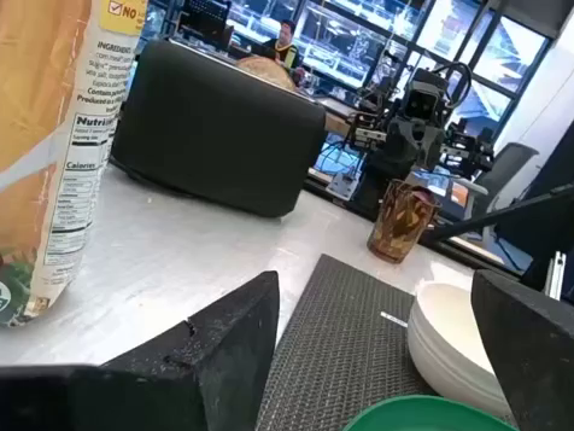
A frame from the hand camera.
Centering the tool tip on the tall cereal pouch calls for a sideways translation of 175 millimetres left.
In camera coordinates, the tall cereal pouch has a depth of 212 millimetres.
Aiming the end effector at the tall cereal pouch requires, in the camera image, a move up.
